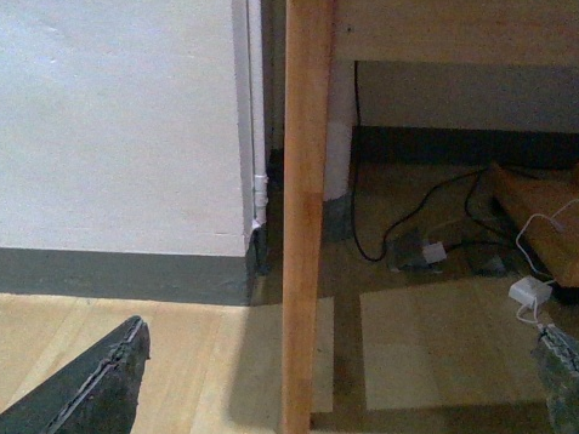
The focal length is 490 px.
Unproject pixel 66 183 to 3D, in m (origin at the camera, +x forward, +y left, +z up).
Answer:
(0.805, 0.368, 0.055)

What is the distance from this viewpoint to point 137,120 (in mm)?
748

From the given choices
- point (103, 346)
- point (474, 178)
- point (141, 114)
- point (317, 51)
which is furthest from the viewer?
point (474, 178)

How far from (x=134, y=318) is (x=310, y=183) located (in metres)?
0.359

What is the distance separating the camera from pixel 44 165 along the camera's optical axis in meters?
0.788

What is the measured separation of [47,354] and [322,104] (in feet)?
2.231

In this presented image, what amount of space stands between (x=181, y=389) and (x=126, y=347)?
72.3cm

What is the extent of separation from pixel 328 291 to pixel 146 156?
1.418 feet

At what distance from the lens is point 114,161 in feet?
2.564

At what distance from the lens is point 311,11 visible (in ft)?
1.253

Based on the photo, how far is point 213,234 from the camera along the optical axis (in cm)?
85.1

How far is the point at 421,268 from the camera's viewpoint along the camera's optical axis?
3.386 feet

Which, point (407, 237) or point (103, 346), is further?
point (407, 237)

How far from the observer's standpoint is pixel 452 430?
680mm

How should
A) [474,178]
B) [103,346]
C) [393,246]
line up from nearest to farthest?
1. [103,346]
2. [393,246]
3. [474,178]

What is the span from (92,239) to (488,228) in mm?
894

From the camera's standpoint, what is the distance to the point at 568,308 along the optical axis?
0.965 metres

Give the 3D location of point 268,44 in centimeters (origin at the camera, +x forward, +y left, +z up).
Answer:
(81.4, 3.4, 28.6)

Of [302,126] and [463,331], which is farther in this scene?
[463,331]

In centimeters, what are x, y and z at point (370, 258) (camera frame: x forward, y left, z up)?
(106.4, -17.9, -9.3)

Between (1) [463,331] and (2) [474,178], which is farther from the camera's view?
(2) [474,178]

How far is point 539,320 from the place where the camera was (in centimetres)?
93.6
